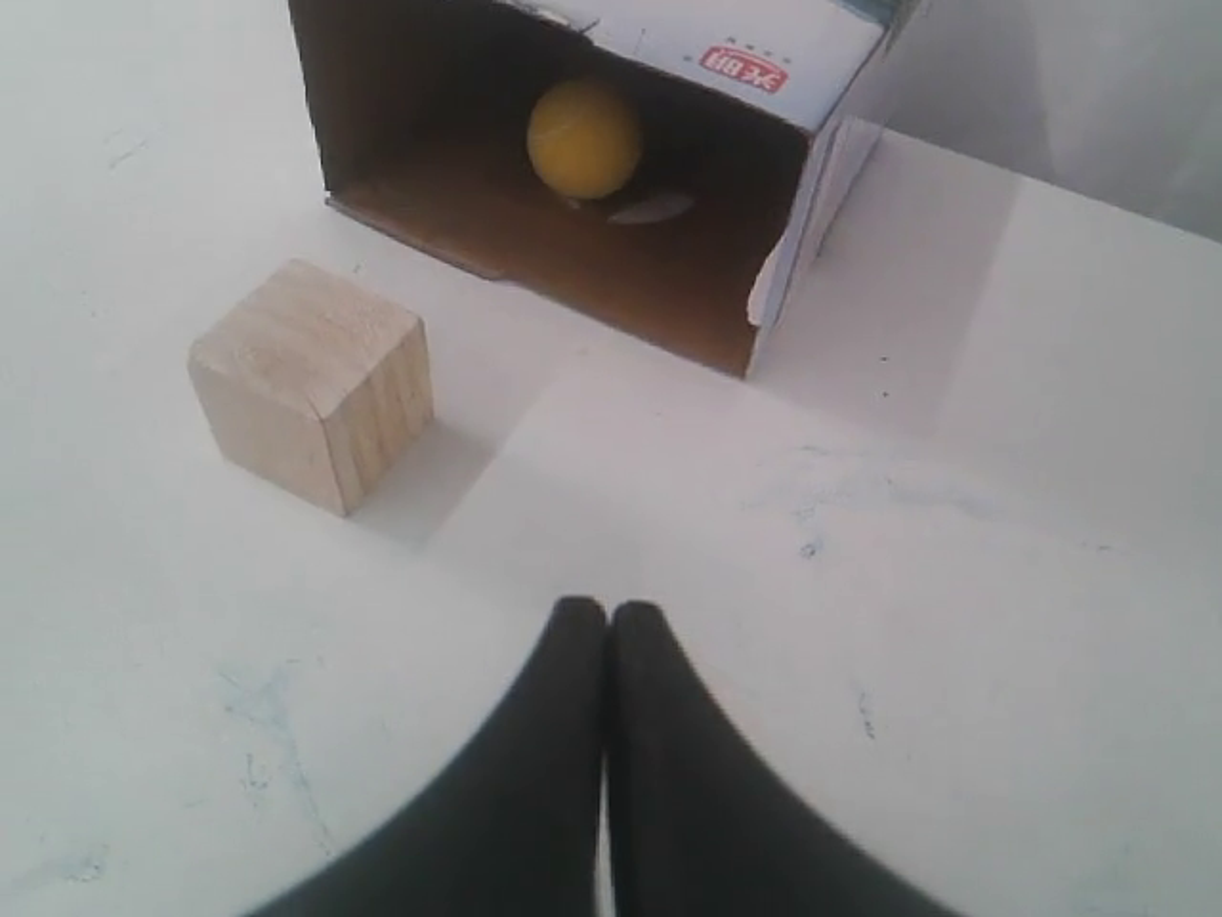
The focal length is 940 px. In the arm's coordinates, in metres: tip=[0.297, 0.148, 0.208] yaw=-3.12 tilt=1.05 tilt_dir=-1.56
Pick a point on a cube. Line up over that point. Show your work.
Cube: at (312, 383)
Where the gripper would land: below the picture
Error right in the picture ≈ -0.098 m
Error up in the picture ≈ 0.169 m
Picture right, in the arm's axes = (cos(yaw), sin(yaw)) = (cos(-3.12), sin(-3.12)) = (-1.000, -0.022)
Picture up, in the arm's axes = (-sin(yaw), cos(yaw)) = (0.022, -1.000)
Move = error right * picture right + error up * picture up = -0.098 * (-1.000, -0.022) + 0.169 * (0.022, -1.000) = (0.102, -0.167) m
New position = tip + move = (0.297, 0.148) + (0.102, -0.167) = (0.399, -0.019) m
Length of the move = sqrt(0.102^2 + (-0.167)^2) = 0.196 m
Already lined up (within 0.02 m)? 0.196 >= 0.02, so no
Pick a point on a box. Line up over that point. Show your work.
Box: at (760, 96)
Where the gripper would land: below the picture
Error right in the picture ≈ 0.058 m
Error up in the picture ≈ 0.257 m
Picture right, in the arm's axes = (cos(yaw), sin(yaw)) = (cos(-3.12), sin(-3.12)) = (-1.000, -0.022)
Picture up, in the arm's axes = (-sin(yaw), cos(yaw)) = (0.022, -1.000)
Move = error right * picture right + error up * picture up = 0.058 * (-1.000, -0.022) + 0.257 * (0.022, -1.000) = (-0.052, -0.258) m
New position = tip + move = (0.297, 0.148) + (-0.052, -0.258) = (0.245, -0.110) m
Length of the move = sqrt((-0.052)^2 + (-0.258)^2) = 0.263 m
Already lined up (within 0.02 m)? 0.263 >= 0.02, so no
